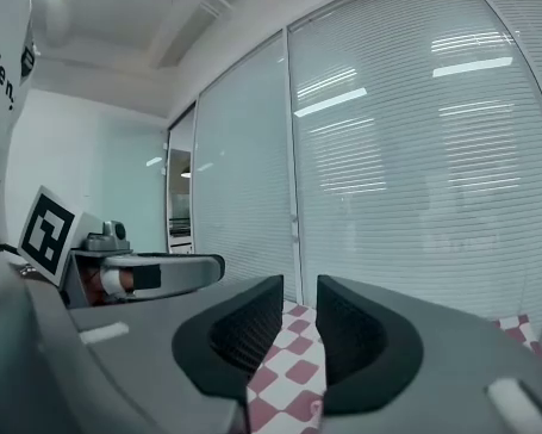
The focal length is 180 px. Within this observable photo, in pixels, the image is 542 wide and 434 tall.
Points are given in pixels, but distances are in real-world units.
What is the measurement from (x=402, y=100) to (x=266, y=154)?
27.78 inches

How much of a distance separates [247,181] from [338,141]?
0.587 m

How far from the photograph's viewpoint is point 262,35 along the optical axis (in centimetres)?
93.8

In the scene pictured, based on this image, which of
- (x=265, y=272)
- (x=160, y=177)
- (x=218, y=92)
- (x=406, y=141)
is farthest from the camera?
(x=160, y=177)

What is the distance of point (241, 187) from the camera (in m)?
1.108

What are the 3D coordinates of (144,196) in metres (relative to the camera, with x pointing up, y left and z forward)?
(0.222, 1.629, 2.142)

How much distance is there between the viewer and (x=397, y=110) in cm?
49.8

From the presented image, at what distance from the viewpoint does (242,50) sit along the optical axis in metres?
1.090

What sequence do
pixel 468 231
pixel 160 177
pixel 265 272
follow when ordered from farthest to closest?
pixel 160 177, pixel 265 272, pixel 468 231

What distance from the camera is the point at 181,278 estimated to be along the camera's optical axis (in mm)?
140

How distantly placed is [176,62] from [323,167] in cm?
313.8

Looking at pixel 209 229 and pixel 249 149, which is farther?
pixel 209 229

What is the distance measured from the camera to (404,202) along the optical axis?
527 millimetres

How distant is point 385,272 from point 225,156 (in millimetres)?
1163

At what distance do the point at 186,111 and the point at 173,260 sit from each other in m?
2.292

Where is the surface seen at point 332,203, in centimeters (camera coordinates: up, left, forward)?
(5.4, -25.7, 72.0)

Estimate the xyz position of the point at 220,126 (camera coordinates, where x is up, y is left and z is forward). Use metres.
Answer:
(0.669, 0.400, 1.270)

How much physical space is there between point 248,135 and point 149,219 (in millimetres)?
1904

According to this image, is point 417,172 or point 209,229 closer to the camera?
point 417,172

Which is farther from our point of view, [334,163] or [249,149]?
[249,149]

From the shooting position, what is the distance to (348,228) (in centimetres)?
68.2

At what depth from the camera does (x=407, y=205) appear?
519 mm

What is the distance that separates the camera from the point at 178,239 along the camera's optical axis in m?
2.548
